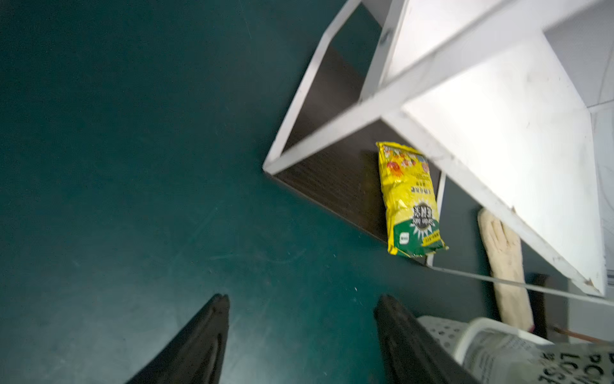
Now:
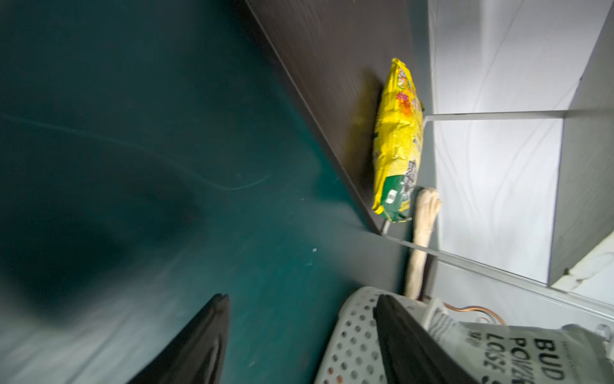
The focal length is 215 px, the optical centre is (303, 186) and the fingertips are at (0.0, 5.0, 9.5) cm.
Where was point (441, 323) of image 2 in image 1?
[509, 346]
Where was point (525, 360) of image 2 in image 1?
[596, 376]
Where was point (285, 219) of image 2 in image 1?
[325, 270]
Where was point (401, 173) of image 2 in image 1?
[407, 218]
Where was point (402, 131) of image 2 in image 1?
[398, 188]
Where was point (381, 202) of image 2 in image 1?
[395, 244]
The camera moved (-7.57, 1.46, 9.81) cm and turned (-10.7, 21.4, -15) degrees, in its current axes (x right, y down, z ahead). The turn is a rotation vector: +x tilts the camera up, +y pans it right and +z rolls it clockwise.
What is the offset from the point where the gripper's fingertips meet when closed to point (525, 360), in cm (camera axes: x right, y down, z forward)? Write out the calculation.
Match in image 1: (596, 376)
Lens distortion: small
Corrected for the turn = (596, 376) rotated by (10.7, -21.4, 15) degrees = (391, 312)
Shift in x = 391 - 525 = -134 px
Pixels from centre = 391 - 303 = 88 px
Depth = (focal length * move right - pixels from centre * move ahead) / shift = (215 * (-7.57) - 88 * 9.81) / (-134) = (-1627.55 - 863.28) / (-134) = -2490.83 / (-134) = 18.6 cm
Right of the camera ~ 19.3 cm
Down from the camera ~ 14.1 cm
From the fingertips = (right, down, depth) - fingertips = (19.3, 14.1, 18.6) - (0.0, 5.0, 9.5) = (19.3, 9.1, 9.1) cm
Between the fingers? no
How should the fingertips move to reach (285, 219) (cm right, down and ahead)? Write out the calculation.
Match in image 1: (325, 270)
Lens distortion: small
Corrected for the turn = (325, 270) rotated by (10.7, -21.4, 15) degrees = (227, 221)
Shift in x = 227 - 285 = -58 px
Pixels from centre = 227 - 303 = -76 px
Depth = (focal length * move right - pixels from centre * move ahead) / shift = (215 * (-7.57) - (-76) * 9.81) / (-58) = (-1627.55 - (-745.56)) / (-58) = -881.99 / (-58) = 15.2 cm
Right of the camera = (x - centre x) * depth / focal length = (285 - 303) * 15.2 / 215 = -1.3 cm
Down from the camera = (y - centre y) * depth / focal length = (219 - 186) * 15.2 / 215 = 2.3 cm
From the fingertips = (right, down, depth) - fingertips = (-1.3, 2.3, 15.2) - (0.0, 5.0, 9.5) = (-1.3, -2.7, 5.7) cm
Between the fingers? no
